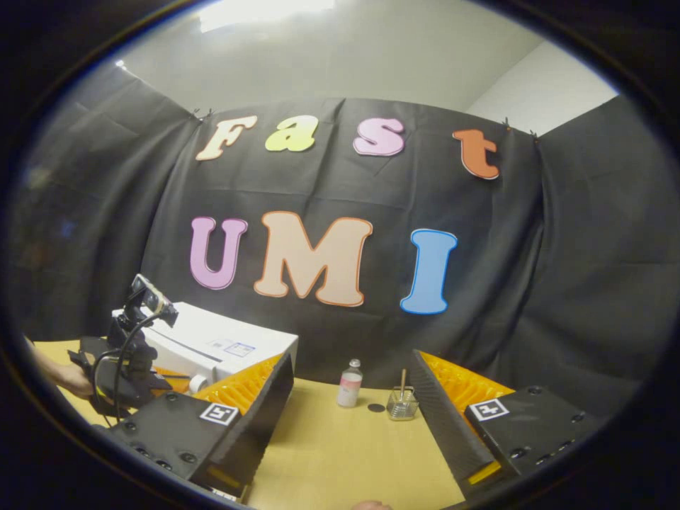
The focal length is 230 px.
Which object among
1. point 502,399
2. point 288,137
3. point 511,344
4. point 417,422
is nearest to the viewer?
point 502,399

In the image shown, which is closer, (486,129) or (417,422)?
(417,422)

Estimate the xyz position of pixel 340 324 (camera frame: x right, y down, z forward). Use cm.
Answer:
(0.0, 25.1, 69.4)

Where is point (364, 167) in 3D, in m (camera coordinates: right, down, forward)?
(0.081, -0.340, 0.719)

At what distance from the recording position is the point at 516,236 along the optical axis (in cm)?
59.2

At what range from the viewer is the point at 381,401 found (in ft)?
1.933

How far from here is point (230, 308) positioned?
2.426 ft

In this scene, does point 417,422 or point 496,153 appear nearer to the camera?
point 417,422

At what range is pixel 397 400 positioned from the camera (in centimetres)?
49.9

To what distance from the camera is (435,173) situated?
67.2cm

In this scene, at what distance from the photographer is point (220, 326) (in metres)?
0.519

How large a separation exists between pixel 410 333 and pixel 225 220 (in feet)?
2.614

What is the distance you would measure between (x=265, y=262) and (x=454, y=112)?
3.310 feet

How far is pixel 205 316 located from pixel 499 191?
107.4cm

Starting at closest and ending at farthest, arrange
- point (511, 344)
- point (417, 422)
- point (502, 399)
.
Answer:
point (502, 399) → point (417, 422) → point (511, 344)

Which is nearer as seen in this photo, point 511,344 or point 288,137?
point 511,344

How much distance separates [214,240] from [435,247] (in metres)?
0.784

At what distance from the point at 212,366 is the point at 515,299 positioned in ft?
2.900

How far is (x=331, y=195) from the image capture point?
2.371ft

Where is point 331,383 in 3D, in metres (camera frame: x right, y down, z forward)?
(-0.034, 0.519, 0.688)

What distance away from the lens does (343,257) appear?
69.9cm

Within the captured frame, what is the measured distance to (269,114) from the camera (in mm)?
810

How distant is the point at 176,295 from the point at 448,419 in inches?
40.47
